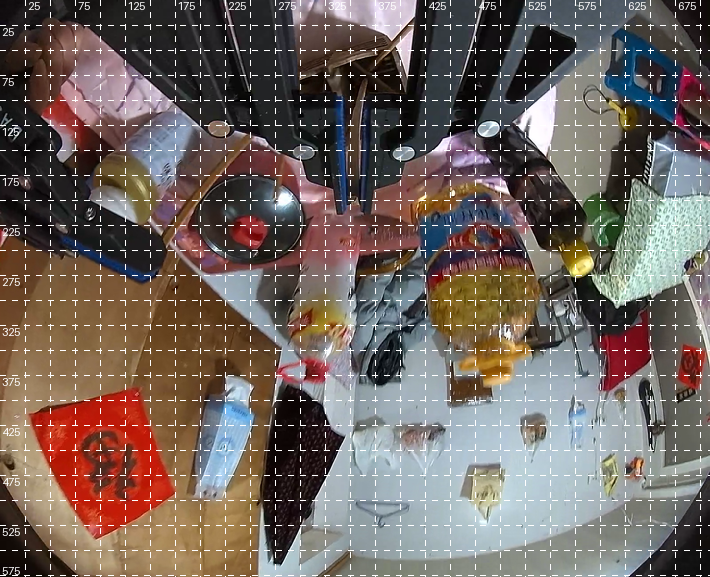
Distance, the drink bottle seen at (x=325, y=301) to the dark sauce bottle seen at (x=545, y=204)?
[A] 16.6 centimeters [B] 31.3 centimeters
B

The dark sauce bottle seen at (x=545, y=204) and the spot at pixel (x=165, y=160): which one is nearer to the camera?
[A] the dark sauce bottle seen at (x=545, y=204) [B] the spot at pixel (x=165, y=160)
A

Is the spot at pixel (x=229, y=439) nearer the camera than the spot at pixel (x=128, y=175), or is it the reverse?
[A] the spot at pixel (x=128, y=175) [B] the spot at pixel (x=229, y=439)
A

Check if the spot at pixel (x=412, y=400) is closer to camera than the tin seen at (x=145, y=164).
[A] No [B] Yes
A

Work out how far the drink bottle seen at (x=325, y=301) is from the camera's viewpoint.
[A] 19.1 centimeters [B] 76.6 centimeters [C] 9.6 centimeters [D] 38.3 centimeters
D

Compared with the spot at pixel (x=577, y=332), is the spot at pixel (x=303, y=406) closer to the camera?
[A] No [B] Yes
B

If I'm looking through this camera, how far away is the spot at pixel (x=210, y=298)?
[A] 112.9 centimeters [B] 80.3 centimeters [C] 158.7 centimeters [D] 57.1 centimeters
B

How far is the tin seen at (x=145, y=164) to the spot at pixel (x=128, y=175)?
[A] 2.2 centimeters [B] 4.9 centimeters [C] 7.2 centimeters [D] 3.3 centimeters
D

